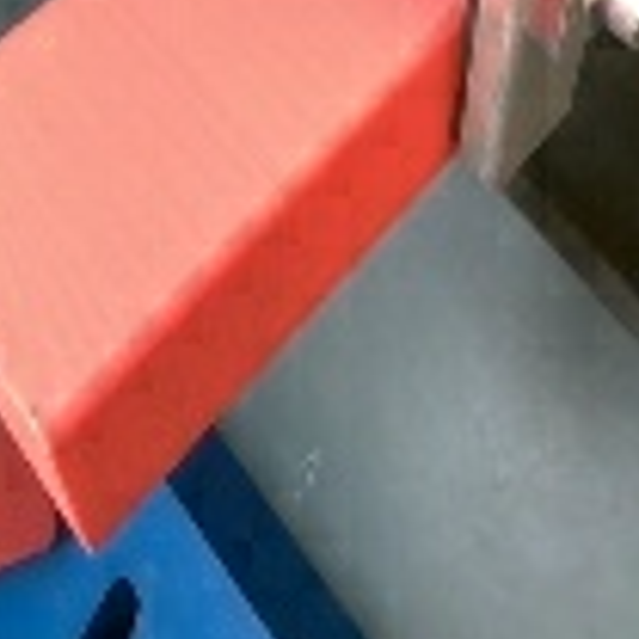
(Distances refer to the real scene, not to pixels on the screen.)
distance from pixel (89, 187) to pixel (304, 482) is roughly 0.23 m
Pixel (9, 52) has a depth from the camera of 0.13 m.
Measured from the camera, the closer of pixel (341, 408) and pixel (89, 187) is pixel (89, 187).
